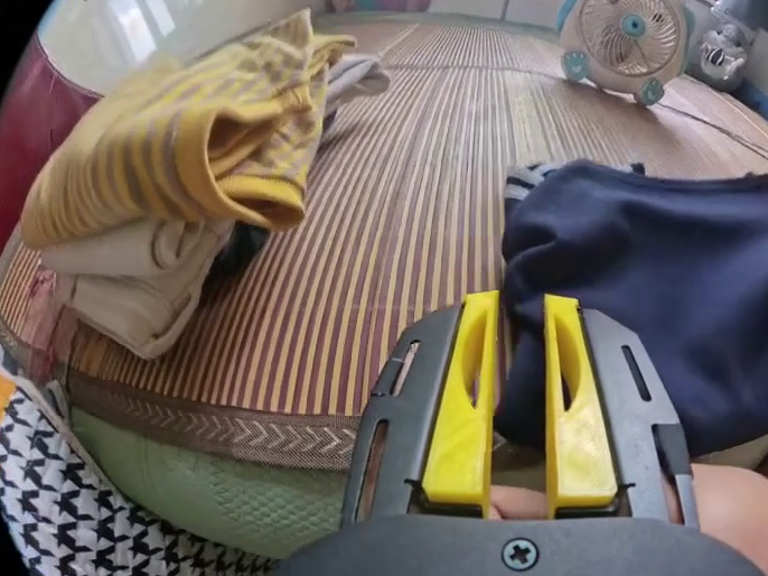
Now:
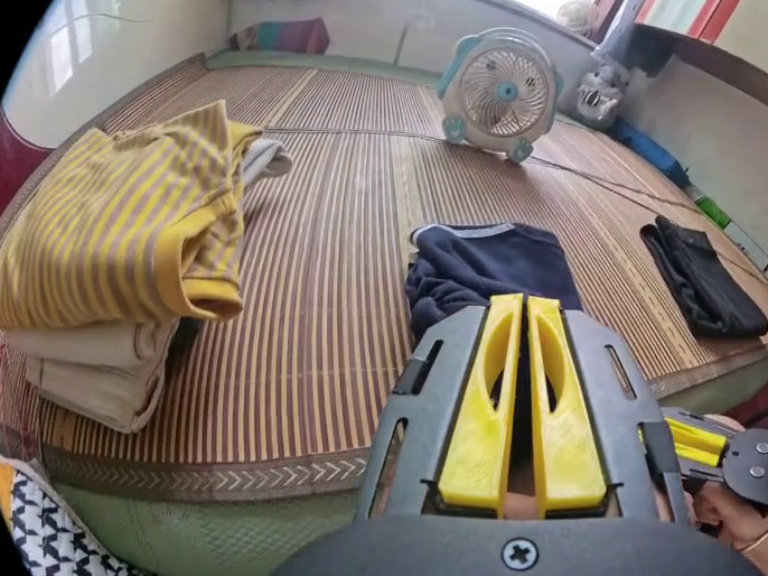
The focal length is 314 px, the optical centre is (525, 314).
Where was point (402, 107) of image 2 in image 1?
[514, 50]
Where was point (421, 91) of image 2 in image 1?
[533, 40]
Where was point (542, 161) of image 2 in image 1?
[673, 109]
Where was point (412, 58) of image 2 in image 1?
[520, 13]
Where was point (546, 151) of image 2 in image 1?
[674, 102]
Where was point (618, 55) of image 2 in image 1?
[740, 13]
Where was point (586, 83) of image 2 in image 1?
[708, 41]
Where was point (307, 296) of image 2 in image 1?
[394, 215]
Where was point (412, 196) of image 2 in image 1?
[531, 122]
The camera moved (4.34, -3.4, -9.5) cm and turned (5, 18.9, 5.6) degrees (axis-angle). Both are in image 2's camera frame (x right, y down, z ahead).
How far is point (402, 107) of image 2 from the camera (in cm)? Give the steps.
In image 1: (514, 50)
Lens distortion: too large to triangulate
Depth by eye ≈ 83.9 cm
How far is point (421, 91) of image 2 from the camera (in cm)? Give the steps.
In image 1: (533, 40)
Lens distortion: too large to triangulate
Depth by eye ≈ 106.5 cm
